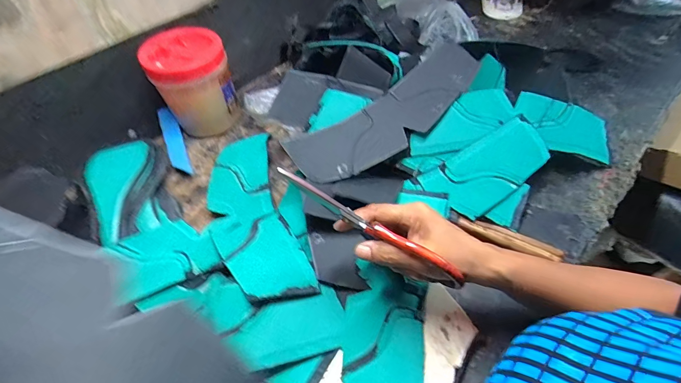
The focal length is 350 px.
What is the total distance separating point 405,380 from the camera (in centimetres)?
33.8

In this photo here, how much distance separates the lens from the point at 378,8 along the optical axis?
2.342 ft

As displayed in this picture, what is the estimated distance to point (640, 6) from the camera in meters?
0.724

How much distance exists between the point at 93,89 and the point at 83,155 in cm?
11.0

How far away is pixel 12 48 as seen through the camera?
1.508 feet

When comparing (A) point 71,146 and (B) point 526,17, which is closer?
(A) point 71,146

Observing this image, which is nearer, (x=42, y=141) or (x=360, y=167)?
(x=360, y=167)

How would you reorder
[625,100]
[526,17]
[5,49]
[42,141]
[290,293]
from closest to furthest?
[290,293]
[5,49]
[42,141]
[625,100]
[526,17]

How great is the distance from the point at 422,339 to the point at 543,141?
322mm

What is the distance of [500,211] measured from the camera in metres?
0.444

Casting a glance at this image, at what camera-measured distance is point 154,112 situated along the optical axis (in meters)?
0.612

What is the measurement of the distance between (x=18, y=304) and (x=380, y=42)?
2.156 feet

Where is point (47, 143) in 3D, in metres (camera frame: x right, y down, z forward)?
(-0.453, -0.074, 0.536)

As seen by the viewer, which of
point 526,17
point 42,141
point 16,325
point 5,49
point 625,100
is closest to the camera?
point 16,325

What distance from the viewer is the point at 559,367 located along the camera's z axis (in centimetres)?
21.4

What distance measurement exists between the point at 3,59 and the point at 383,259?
55.9 centimetres

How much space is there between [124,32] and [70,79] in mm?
106

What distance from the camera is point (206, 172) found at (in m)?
0.563

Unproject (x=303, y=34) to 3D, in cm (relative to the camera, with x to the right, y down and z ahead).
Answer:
(-7.3, -31.0, 68.5)

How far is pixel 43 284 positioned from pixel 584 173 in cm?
60.8

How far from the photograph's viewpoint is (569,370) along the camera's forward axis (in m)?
0.210

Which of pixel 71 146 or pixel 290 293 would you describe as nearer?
pixel 290 293

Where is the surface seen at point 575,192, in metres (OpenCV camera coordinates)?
(0.333, 0.002, 0.491)
